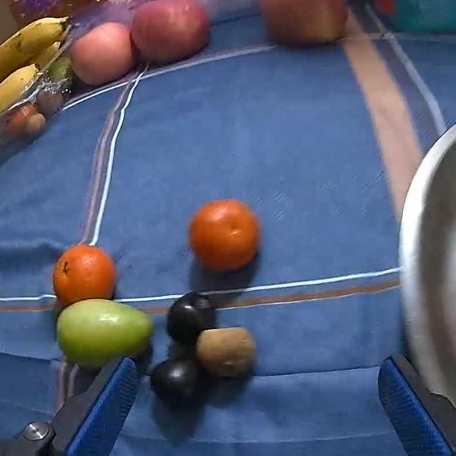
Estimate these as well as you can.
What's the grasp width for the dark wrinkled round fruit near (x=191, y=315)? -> For the dark wrinkled round fruit near (x=191, y=315), the width is 2.7cm.
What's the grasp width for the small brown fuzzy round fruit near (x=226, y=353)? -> Side to side, the width of the small brown fuzzy round fruit near (x=226, y=353) is about 2.7cm.
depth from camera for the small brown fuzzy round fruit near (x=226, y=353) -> The camera depth at the small brown fuzzy round fruit near (x=226, y=353) is 15.2cm.
